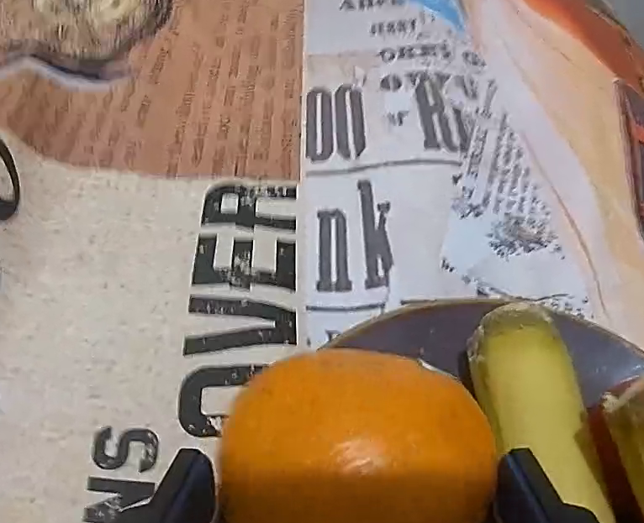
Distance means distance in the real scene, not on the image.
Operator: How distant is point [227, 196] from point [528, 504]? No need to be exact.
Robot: 7 inches.
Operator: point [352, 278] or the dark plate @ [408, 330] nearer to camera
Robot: The dark plate @ [408, 330].
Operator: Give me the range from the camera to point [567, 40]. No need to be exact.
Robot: 12 inches.
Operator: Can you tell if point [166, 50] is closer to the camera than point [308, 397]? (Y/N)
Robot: N.
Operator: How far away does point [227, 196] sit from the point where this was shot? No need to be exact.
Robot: 9 inches.
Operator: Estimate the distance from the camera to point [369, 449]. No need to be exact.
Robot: 4 inches.
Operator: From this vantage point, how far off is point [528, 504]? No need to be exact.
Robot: 3 inches.
